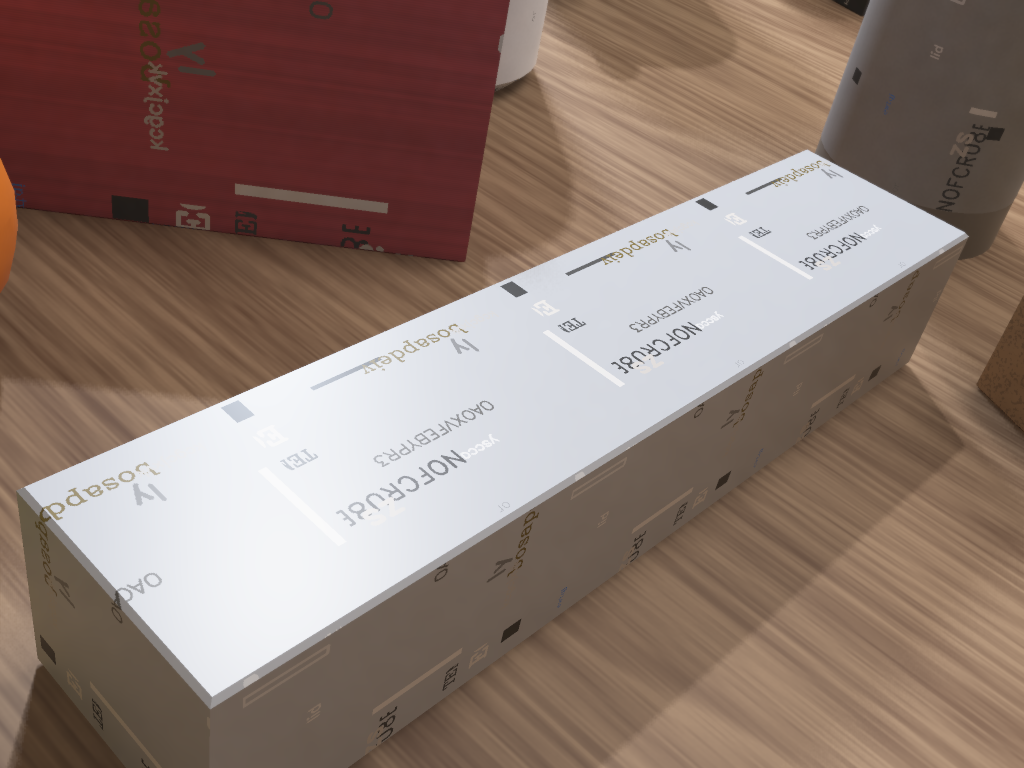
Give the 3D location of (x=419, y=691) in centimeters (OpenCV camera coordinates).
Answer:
(-1.4, 4.5, 17.3)

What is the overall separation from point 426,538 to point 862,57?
0.213m

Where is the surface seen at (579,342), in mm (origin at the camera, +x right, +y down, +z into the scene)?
(11, -7, 199)

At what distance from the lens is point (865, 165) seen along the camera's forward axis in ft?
1.029

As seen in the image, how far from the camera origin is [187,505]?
0.508ft

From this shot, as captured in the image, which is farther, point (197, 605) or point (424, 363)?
point (424, 363)

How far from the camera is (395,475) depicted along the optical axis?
6.53 inches

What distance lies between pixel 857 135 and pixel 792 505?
12.8cm

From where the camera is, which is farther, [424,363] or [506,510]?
[424,363]

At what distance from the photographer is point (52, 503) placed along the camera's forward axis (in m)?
0.151

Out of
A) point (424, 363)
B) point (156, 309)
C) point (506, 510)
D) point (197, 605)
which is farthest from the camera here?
point (156, 309)

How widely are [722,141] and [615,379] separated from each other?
186 millimetres

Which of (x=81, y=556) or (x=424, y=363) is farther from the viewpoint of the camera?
(x=424, y=363)

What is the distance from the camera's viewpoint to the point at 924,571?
0.223 metres

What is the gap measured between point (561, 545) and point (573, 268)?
0.191 ft

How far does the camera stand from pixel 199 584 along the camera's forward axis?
14.5cm

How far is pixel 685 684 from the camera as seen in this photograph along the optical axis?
0.630 ft

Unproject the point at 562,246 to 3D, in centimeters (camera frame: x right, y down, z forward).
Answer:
(1.3, -3.4, 29.3)

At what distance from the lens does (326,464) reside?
0.165 m

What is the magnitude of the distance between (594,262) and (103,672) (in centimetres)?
11.3

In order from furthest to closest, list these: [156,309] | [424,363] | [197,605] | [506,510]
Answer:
1. [156,309]
2. [424,363]
3. [506,510]
4. [197,605]

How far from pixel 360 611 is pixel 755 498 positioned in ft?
0.354

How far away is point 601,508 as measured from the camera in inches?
7.31
